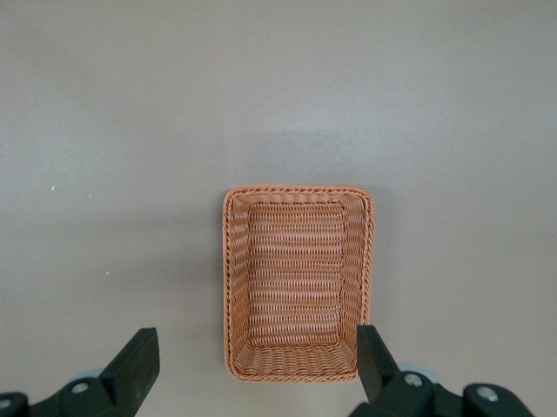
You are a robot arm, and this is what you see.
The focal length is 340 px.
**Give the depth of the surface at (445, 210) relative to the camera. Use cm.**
About 59.8 cm.

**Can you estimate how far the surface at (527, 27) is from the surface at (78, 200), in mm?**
About 827 mm.

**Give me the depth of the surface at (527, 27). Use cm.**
About 55.8 cm.

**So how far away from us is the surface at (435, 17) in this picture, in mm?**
About 557 mm.

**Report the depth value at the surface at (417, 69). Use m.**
About 0.567 m.

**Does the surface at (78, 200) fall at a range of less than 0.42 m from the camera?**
No.

